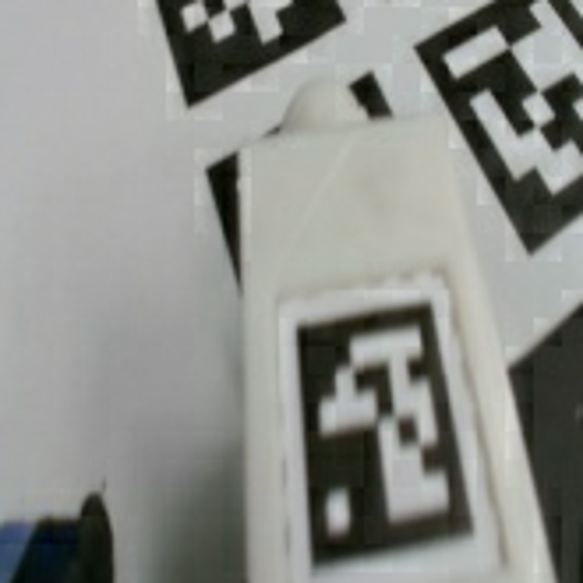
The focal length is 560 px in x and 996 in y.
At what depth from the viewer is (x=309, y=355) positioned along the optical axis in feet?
0.257

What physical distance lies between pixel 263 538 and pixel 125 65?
4.34 inches

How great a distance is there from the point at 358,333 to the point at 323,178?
0.060ft

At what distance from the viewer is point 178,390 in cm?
11.7

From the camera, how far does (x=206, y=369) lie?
0.119 meters

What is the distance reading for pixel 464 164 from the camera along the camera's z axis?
0.138 meters

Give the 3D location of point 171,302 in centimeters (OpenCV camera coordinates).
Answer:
(-2.7, 0.1, 12.6)

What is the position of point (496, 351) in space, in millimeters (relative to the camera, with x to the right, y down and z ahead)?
(29, 5, 77)

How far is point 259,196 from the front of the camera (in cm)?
8.9

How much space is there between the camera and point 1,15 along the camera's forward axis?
0.166m

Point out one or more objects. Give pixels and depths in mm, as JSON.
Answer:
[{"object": "marker board", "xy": [54, 114], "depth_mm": 150}]

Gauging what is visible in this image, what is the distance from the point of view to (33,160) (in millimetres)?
144

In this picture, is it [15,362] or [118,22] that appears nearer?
[15,362]

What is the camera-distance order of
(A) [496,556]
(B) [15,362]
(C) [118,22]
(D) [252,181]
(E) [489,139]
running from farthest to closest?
(C) [118,22], (E) [489,139], (B) [15,362], (D) [252,181], (A) [496,556]

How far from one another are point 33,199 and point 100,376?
37 millimetres

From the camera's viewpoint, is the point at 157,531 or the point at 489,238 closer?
the point at 157,531

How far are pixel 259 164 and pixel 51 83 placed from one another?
8.9 centimetres

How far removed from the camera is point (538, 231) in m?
0.130
